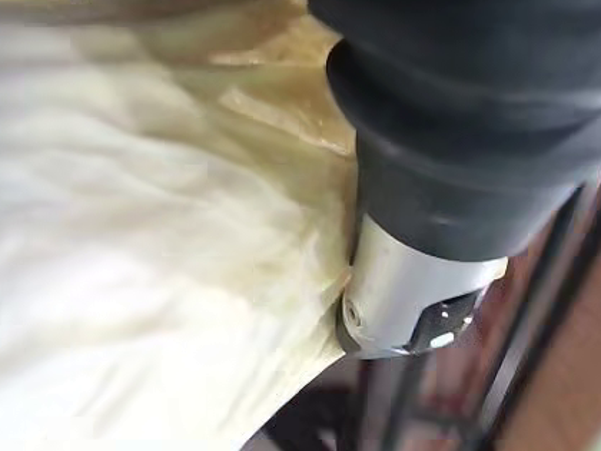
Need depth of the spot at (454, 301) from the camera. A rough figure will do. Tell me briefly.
That's 0.12 meters.
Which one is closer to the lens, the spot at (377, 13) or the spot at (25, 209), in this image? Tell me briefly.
That would be the spot at (377, 13).
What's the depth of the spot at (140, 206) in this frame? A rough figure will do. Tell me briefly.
About 0.10 meters from the camera.
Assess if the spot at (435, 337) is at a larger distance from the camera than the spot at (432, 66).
Yes.
